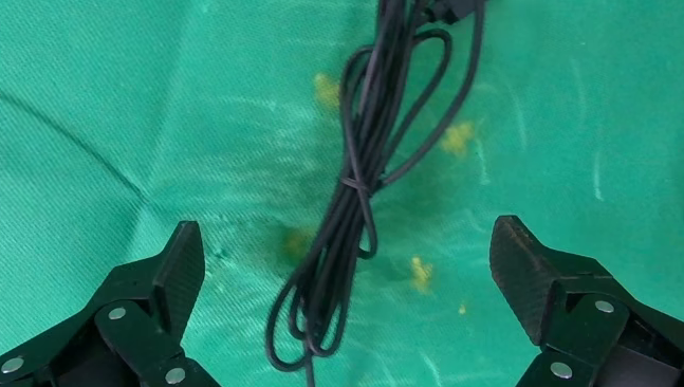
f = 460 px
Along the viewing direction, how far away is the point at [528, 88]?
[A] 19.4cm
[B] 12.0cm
[A] 19.4cm
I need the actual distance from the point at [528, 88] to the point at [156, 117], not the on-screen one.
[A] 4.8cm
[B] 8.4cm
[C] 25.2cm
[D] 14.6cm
[D] 14.6cm
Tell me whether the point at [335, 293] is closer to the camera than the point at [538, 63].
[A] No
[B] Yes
[B] Yes
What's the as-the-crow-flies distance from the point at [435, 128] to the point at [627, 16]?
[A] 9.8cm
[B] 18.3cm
[A] 9.8cm
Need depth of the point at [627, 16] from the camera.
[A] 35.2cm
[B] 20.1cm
[B] 20.1cm
